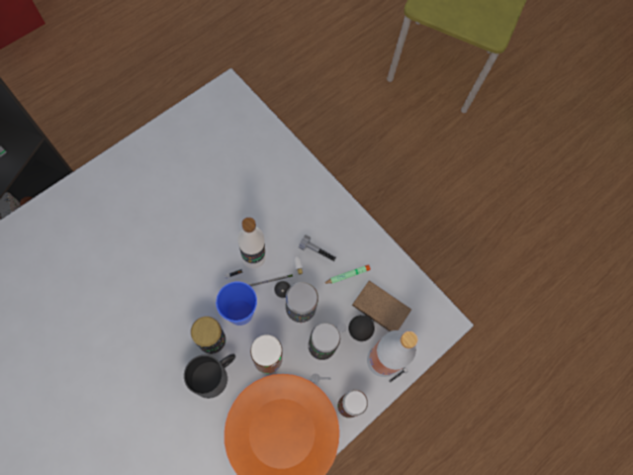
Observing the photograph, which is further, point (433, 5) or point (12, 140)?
point (433, 5)

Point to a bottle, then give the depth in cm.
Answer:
[392, 352], 112.6 cm

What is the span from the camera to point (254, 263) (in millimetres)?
1359

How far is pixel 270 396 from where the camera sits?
50.76 inches

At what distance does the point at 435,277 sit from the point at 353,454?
785 millimetres

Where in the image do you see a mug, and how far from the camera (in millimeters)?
[207, 375], 1300 millimeters

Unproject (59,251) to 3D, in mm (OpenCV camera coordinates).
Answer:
(-629, 35, 1383)

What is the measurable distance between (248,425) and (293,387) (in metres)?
0.128

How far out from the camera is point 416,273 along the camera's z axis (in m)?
1.417

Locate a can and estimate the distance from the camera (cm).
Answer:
[208,334], 121.4 cm

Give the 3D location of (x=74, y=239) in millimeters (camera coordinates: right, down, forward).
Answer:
(-598, 6, 1395)

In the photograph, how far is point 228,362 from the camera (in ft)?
4.220

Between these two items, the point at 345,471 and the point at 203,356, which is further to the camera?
the point at 345,471

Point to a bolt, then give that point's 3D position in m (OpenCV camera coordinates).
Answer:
(315, 248), at (-0.004, 0.028, 1.396)

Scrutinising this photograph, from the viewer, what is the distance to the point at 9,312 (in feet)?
4.353

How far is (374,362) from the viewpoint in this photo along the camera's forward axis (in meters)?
1.249

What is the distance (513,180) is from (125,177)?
5.808ft

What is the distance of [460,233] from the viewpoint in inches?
96.50

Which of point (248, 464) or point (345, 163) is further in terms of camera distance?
point (345, 163)

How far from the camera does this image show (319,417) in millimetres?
1278

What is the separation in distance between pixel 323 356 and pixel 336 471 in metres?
1.027
